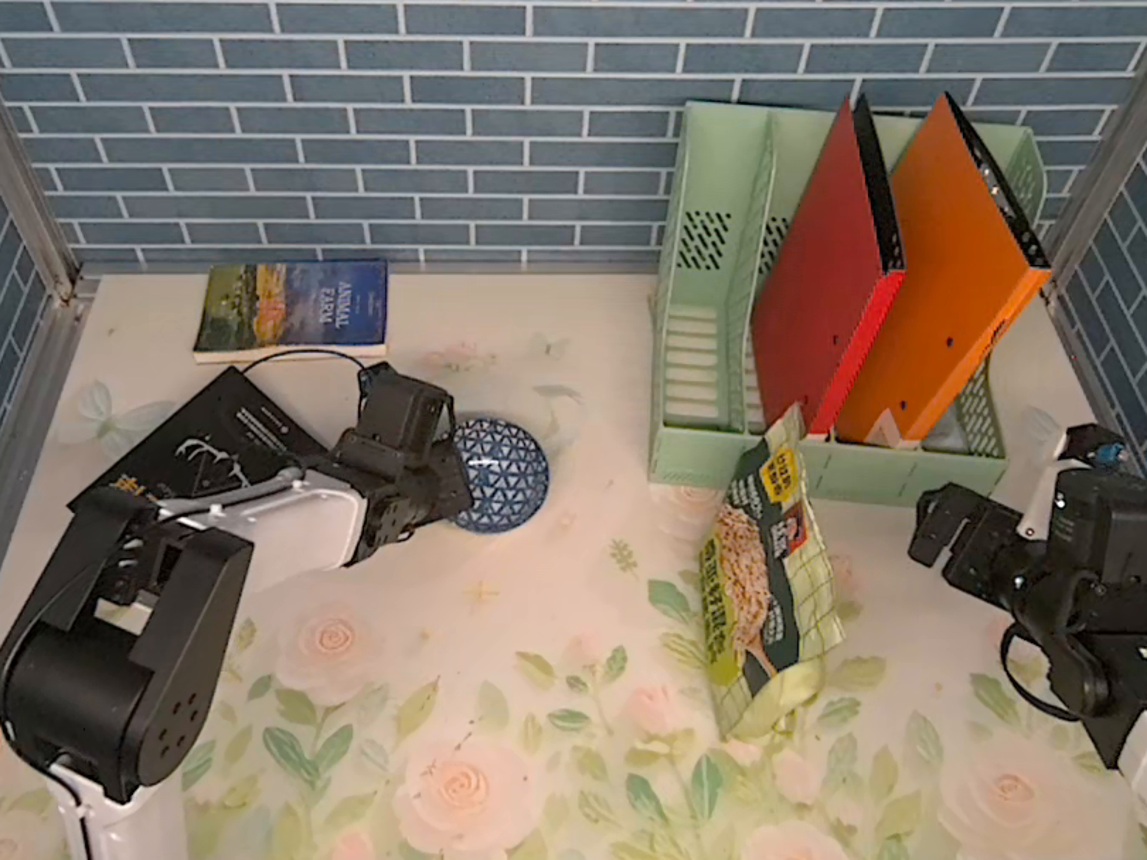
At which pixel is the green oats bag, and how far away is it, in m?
(771, 625), 0.810 m
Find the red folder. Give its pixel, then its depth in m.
(822, 306), 0.832 m
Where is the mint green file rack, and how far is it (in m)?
(737, 176), 1.064 m
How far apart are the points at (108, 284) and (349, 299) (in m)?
0.29
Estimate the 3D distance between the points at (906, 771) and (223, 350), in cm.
77.9
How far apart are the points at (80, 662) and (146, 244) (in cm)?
82.7
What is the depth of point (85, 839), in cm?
55.6
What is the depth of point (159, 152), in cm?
113.7
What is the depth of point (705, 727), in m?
0.89
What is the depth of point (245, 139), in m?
1.13
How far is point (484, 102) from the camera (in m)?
1.09
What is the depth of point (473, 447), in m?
1.02
